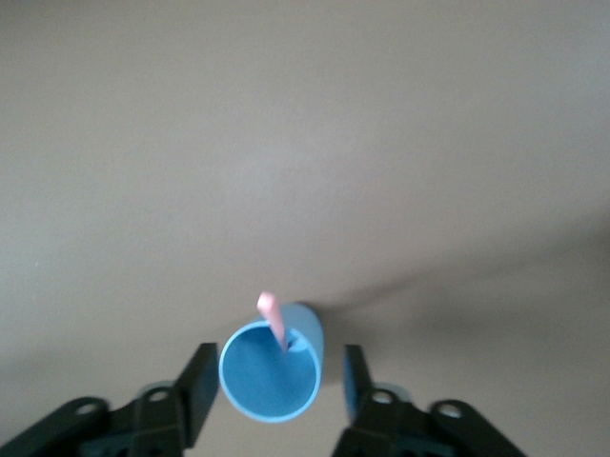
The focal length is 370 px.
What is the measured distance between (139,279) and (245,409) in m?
0.206

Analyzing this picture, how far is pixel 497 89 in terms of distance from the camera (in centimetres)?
33.4

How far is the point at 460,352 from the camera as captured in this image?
1.171 feet

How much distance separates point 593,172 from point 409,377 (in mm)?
254

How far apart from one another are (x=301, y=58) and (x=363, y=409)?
1.099 feet

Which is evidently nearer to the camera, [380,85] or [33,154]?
[380,85]

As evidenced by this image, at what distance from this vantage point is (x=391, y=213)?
358 mm

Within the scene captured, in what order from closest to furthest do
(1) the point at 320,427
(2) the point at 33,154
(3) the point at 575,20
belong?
(3) the point at 575,20 < (1) the point at 320,427 < (2) the point at 33,154

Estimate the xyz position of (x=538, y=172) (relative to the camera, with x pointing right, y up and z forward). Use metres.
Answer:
(0.211, 0.052, 0.333)

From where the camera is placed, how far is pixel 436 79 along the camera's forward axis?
13.44 inches

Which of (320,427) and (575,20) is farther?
(320,427)

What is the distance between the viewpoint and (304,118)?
363mm

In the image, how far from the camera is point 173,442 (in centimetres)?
8.8

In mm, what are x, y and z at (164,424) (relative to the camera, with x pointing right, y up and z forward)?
(-39, -53, 100)

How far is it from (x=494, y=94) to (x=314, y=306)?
0.263 meters

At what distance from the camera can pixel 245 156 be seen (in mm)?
376

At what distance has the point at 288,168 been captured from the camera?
370mm

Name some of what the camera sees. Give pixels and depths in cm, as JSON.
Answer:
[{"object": "cup", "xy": [271, 377], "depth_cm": 32.3}, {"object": "chopstick", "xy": [273, 321], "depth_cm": 24.1}]
